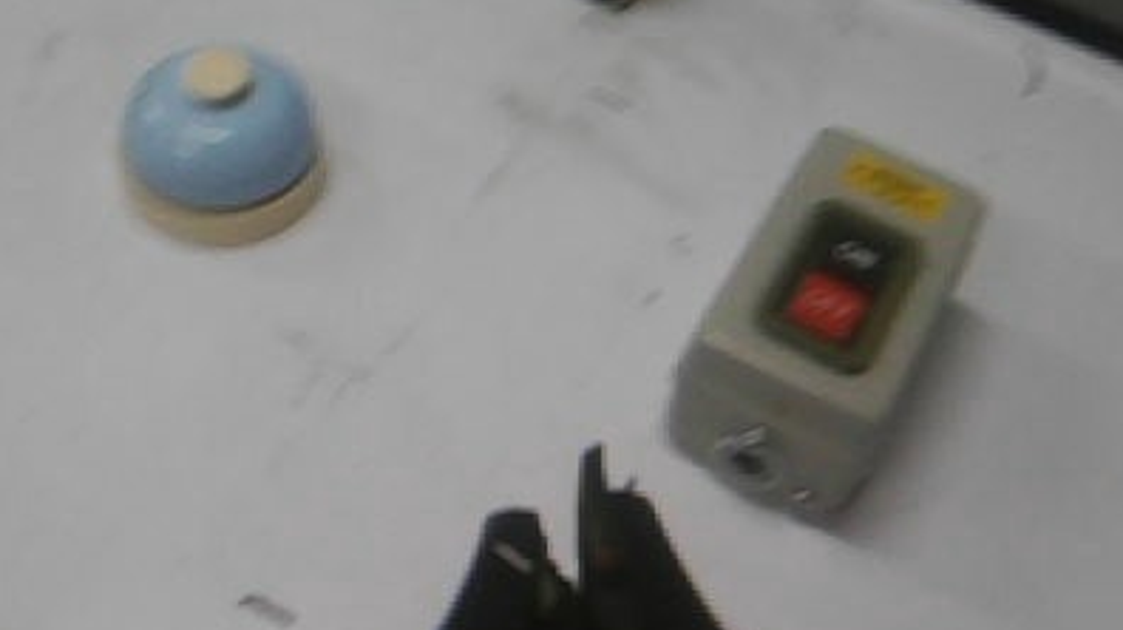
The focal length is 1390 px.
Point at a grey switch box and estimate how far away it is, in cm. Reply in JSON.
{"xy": [803, 350], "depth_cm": 36.0}
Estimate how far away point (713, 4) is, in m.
0.53
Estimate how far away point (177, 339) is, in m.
0.40
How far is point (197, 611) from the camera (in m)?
0.35
